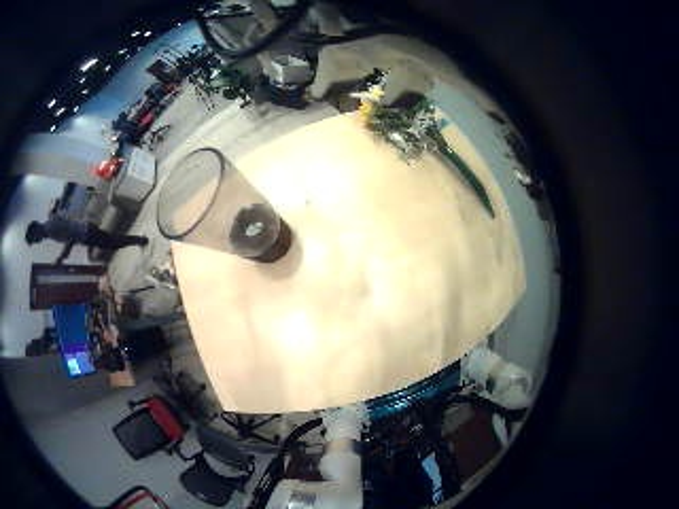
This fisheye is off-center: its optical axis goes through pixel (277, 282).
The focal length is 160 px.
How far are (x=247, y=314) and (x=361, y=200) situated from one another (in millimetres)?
397

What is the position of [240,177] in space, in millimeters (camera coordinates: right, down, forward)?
(-41, -121, 160)

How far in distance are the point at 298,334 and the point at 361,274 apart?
0.197 m

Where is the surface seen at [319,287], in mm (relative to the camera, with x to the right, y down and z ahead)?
(96, 12, 346)

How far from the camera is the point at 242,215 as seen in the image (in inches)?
7.02

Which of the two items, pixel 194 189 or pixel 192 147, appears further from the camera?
pixel 192 147

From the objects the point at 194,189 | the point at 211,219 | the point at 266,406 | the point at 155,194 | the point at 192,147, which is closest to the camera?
the point at 211,219

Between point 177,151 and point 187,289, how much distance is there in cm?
247.0

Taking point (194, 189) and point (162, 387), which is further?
point (162, 387)

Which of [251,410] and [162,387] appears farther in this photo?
[162,387]

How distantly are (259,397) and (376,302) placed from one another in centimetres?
40.5

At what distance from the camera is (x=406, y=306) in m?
0.281

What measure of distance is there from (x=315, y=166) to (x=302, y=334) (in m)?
0.421

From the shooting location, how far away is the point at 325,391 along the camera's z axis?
33.7cm

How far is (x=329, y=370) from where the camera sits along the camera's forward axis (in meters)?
0.336

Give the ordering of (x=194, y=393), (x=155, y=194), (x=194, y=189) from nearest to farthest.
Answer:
1. (x=194, y=189)
2. (x=194, y=393)
3. (x=155, y=194)

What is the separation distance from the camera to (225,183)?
135 millimetres

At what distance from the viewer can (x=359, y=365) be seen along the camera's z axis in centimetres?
31.3

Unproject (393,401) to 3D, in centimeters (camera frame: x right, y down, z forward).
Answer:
(34.5, 35.4, 32.2)

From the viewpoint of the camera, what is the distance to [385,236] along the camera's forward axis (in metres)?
0.297

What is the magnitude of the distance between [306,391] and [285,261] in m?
0.334

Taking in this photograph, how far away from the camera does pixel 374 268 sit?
0.306m

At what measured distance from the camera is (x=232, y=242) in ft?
0.683
